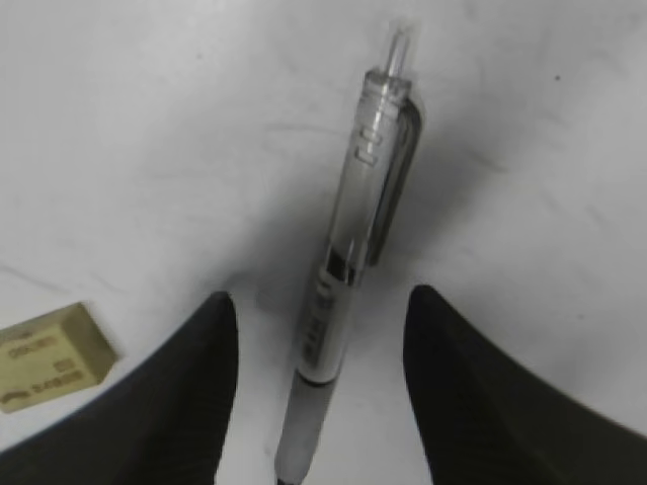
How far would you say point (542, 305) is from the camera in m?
0.14

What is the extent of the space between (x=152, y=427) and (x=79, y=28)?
8.9 centimetres

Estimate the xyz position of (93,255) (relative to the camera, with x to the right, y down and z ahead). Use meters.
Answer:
(-0.061, 0.003, 0.133)

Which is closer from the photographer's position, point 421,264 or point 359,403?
point 421,264

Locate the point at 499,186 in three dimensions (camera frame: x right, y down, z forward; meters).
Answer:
(0.044, -0.014, 0.124)

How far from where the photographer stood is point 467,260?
132 millimetres

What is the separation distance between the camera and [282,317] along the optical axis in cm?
14.1

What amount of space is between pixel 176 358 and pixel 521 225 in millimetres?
90

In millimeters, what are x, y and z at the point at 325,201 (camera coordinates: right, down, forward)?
(1, -10, 126)

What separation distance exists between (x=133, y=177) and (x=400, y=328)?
82mm

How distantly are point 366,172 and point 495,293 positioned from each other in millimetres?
50

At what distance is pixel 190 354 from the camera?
89mm

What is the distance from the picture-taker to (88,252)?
13.3 centimetres

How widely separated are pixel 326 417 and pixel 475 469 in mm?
85

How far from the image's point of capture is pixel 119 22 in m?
0.11

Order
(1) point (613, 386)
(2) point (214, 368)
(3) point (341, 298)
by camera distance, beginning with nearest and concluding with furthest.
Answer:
(2) point (214, 368), (3) point (341, 298), (1) point (613, 386)

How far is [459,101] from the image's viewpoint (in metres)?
0.12

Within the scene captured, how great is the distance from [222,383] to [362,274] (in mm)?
45

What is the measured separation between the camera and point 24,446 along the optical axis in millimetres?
64

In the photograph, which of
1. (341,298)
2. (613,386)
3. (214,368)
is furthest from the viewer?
(613,386)

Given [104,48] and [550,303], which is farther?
[550,303]

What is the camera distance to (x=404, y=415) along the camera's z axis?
155mm

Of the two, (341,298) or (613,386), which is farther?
(613,386)
